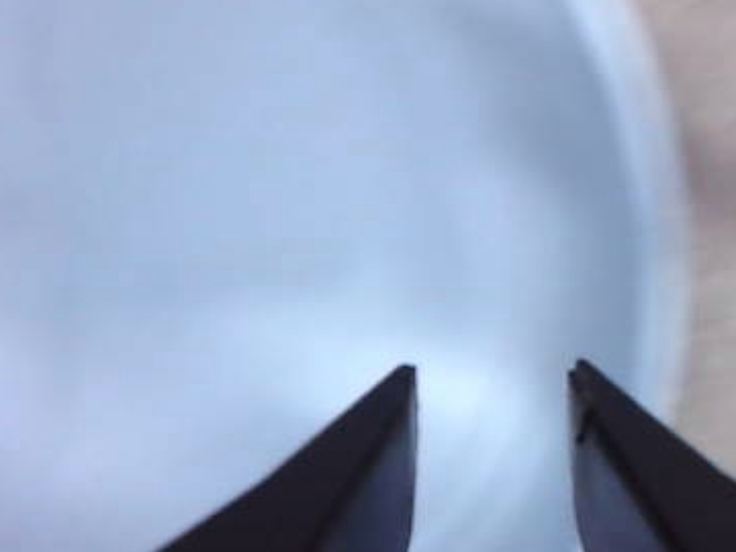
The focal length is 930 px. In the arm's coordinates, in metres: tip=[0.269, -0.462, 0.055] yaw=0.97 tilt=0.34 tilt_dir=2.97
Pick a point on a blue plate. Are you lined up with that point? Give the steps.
Blue plate: pixel (133, 121)
Where the gripper would land: (517, 353)
Gap right in the image: about -0.068 m
Gap up in the image: about 0.042 m
Image right, in the arm's axes = (cos(yaw), sin(yaw)) = (cos(0.97), sin(0.97)) = (0.565, 0.825)
Image up, in the arm's axes = (-sin(yaw), cos(yaw)) = (-0.825, 0.565)
Move = gap right * image right + gap up * image up = -0.068 * (0.565, 0.825) + 0.042 * (-0.825, 0.565) = (-0.073, -0.032) m
Target = tip + move = (0.269, -0.462) + (-0.073, -0.032) = (0.196, -0.494) m
Distance to move = sqrt((-0.073)^2 + (-0.032)^2) = 0.080 m
Lined up (within 0.02 m)? 0.080 >= 0.02, so no
